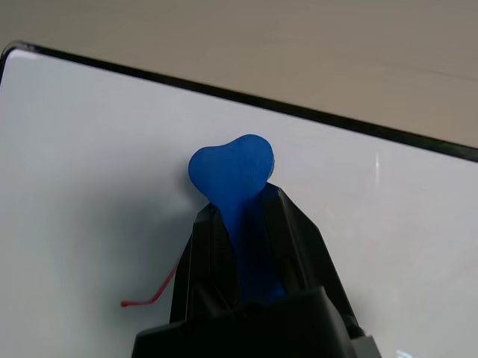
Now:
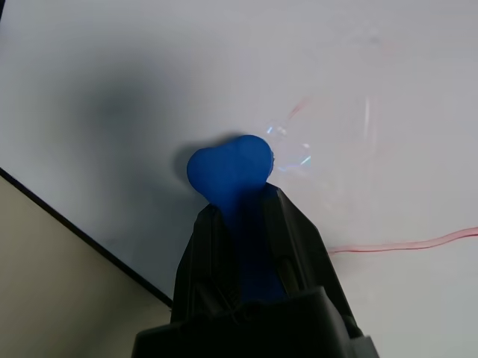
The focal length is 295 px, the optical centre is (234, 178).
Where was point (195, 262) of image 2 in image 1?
on the gripper
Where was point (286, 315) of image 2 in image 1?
on the gripper
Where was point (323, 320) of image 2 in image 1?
on the gripper
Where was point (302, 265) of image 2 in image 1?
on the gripper
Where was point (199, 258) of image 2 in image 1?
on the gripper
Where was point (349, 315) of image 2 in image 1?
on the gripper
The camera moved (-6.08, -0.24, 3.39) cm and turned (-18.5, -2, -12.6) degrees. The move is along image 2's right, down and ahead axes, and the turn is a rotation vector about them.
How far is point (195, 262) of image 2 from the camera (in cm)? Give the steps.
Same point in image 1: it moves with the camera, so can't triangulate
Estimated depth ≈ 9.4 cm
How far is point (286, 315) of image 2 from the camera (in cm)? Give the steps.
Same point in image 1: it moves with the camera, so can't triangulate
Estimated depth ≈ 6.2 cm
